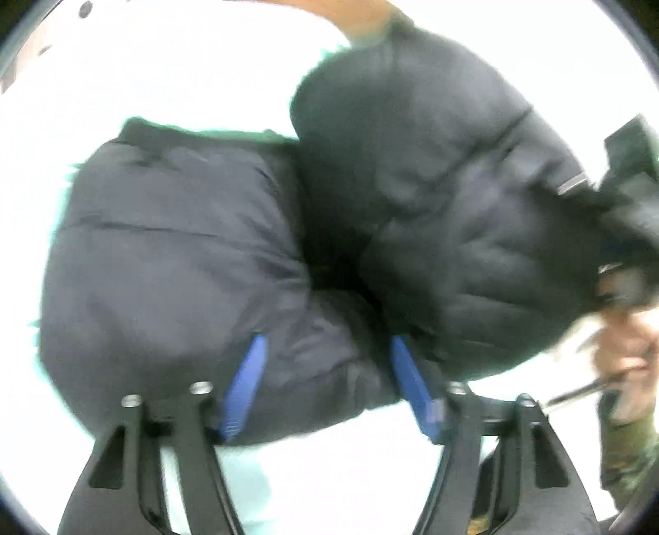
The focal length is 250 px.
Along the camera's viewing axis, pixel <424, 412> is 7.4 cm out.
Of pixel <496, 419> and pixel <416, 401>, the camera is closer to pixel <496, 419>.
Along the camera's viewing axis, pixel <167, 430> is 6.0 cm out.
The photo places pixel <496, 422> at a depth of 6.2 cm.
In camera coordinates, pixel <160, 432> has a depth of 5.9 cm.
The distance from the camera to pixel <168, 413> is 6.0 cm.
